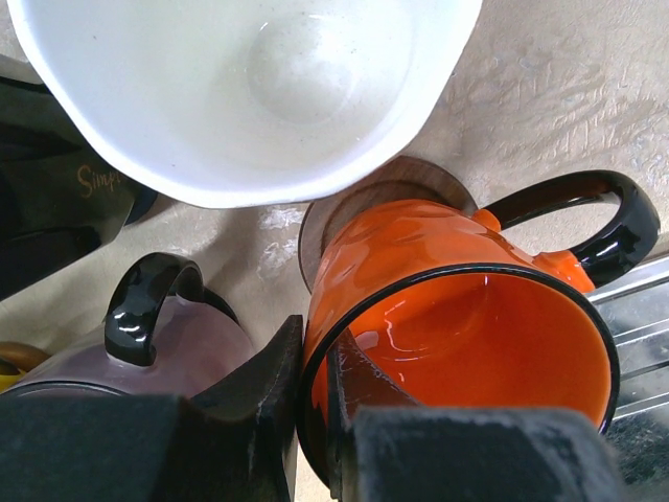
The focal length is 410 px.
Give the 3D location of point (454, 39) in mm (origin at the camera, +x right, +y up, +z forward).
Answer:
(20, 38, 71)

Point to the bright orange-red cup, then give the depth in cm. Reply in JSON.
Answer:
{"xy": [460, 314], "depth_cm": 17.4}

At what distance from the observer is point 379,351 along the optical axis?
17.9 cm

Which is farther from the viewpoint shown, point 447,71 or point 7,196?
point 7,196

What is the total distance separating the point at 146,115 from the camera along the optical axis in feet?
0.271

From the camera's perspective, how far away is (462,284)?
6.73 inches

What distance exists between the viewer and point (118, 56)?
80mm

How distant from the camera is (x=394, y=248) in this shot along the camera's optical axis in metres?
0.117

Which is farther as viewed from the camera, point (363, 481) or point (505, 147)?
point (505, 147)

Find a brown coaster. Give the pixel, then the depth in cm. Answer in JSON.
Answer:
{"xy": [366, 194], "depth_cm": 18.9}

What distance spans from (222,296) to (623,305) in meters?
0.207

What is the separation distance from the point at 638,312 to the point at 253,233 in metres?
0.201

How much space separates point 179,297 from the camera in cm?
18.4

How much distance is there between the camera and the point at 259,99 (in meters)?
0.184

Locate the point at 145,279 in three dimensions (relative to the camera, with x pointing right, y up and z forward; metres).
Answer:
(-0.064, -0.008, 0.134)

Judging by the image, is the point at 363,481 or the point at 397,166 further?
the point at 397,166

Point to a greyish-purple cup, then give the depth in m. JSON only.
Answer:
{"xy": [94, 361], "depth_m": 0.132}

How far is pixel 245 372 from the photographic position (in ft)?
0.296

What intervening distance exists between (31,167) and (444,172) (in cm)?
15.4

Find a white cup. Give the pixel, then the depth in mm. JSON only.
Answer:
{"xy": [261, 84], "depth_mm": 182}
